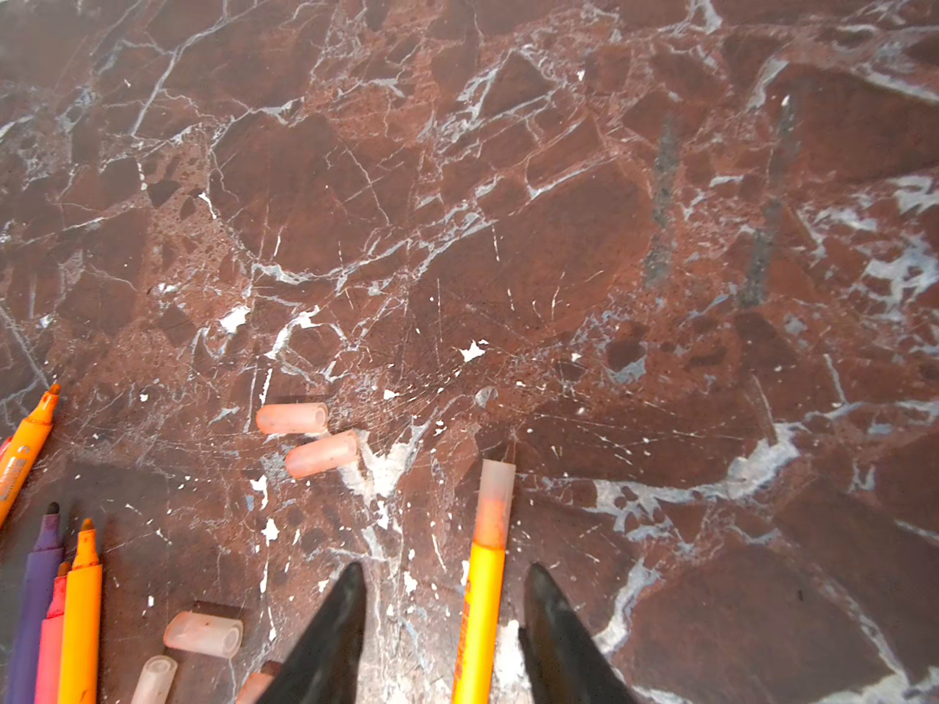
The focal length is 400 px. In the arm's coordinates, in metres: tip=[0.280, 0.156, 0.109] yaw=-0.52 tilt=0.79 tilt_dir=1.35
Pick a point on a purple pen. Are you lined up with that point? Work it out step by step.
Purple pen: at (45, 555)
Where the gripper would land if lowered vertically: (491, 532)
Gap right in the image ≈ -0.269 m
Gap up in the image ≈ -0.019 m
Image right, in the arm's axes = (cos(yaw), sin(yaw)) = (cos(-0.52), sin(-0.52)) = (0.868, -0.497)
Image up, in the arm's axes = (-sin(yaw), cos(yaw)) = (0.497, 0.868)
Move = gap right × image right + gap up × image up = -0.269 × (0.868, -0.497) + (-0.019) × (0.497, 0.868) = (-0.243, 0.117) m
New position = tip + move = (0.280, 0.156) + (-0.243, 0.117) = (0.037, 0.273) m
Distance to move = √((-0.243)² + 0.117²) = 0.270 m
Lined up (within 0.02 m)? 0.270 ≥ 0.02, so no
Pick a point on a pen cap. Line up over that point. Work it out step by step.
Pen cap: at (205, 634)
Where the gripper would land if lowered vertically: (491, 532)
Gap right in the image ≈ -0.146 m
Gap up in the image ≈ -0.049 m
Image right, in the arm's axes = (cos(yaw), sin(yaw)) = (cos(-0.52), sin(-0.52)) = (0.868, -0.497)
Image up, in the arm's axes = (-sin(yaw), cos(yaw)) = (0.497, 0.868)
Move = gap right × image right + gap up × image up = -0.146 × (0.868, -0.497) + (-0.049) × (0.497, 0.868) = (-0.151, 0.030) m
New position = tip + move = (0.280, 0.156) + (-0.151, 0.030) = (0.129, 0.186) m
Distance to move = √((-0.151)² + 0.030²) = 0.154 m
Already lined up (within 0.02 m)? 0.154 ≥ 0.02, so no
